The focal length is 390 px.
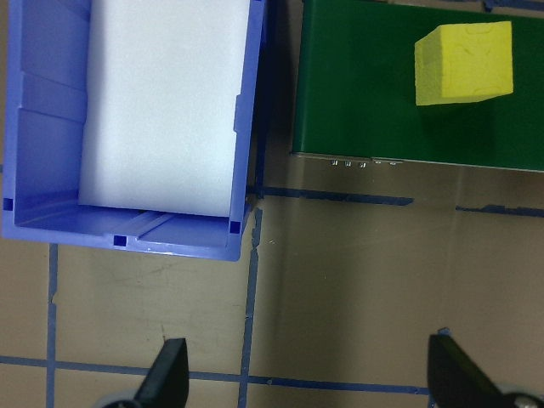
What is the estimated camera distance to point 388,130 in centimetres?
38.9

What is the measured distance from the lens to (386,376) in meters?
0.493

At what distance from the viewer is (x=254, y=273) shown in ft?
1.566

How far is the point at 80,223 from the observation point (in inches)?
14.63

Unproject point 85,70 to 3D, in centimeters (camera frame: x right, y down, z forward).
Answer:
(-20.0, -14.1, 41.3)

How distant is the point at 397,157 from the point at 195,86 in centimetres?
22.4

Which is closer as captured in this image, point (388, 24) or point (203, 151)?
point (388, 24)

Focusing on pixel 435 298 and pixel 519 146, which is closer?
pixel 519 146

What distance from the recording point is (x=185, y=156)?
0.429m

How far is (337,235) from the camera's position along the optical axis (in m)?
0.472

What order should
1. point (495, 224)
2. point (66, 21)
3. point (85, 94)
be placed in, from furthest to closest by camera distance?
point (495, 224) → point (85, 94) → point (66, 21)

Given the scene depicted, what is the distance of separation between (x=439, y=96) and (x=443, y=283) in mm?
247

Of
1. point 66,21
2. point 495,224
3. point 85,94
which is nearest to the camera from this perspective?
point 66,21

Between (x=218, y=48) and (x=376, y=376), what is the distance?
0.432 metres

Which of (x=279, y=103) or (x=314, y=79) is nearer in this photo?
(x=314, y=79)

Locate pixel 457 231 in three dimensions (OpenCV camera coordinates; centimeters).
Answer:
(21.9, 3.3, 47.2)

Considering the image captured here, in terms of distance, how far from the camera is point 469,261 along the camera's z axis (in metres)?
0.476

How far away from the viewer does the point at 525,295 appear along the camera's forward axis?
48.1cm

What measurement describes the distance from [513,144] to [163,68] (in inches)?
14.50

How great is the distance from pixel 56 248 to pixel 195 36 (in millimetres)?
298

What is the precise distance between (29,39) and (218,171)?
8.00 inches

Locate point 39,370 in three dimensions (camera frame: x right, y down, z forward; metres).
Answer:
(-0.297, 0.209, 0.493)

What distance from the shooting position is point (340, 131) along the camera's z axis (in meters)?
0.388
